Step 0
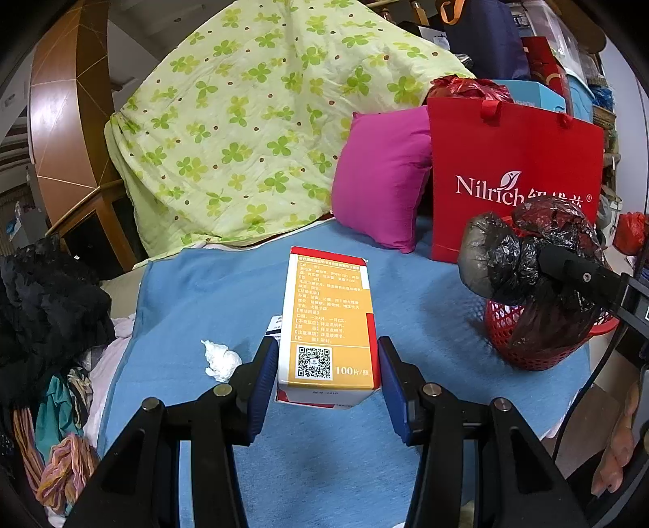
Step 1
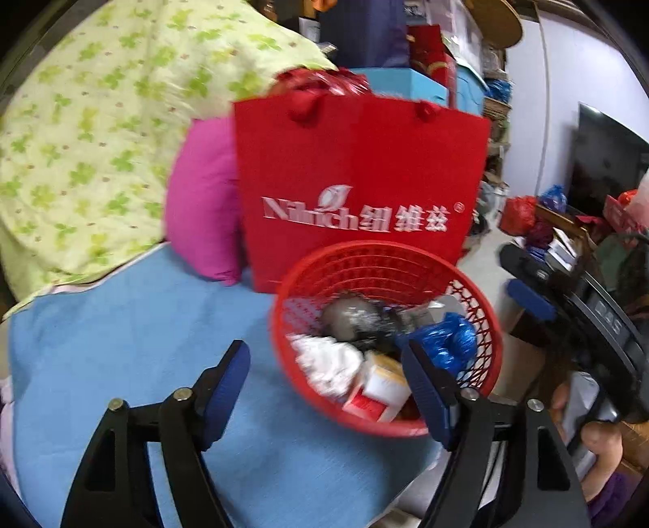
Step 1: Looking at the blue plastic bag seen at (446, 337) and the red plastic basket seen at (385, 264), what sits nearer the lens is the blue plastic bag.
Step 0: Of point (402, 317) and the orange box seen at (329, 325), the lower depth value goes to the orange box seen at (329, 325).
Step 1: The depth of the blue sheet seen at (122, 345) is 34.1 cm.
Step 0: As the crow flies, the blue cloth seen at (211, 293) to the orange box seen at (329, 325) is 57.0 cm.
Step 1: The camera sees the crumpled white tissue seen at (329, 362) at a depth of 22.8 cm.
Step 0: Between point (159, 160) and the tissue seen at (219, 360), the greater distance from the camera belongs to point (159, 160).
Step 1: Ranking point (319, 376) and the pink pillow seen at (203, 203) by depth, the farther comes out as the pink pillow seen at (203, 203).
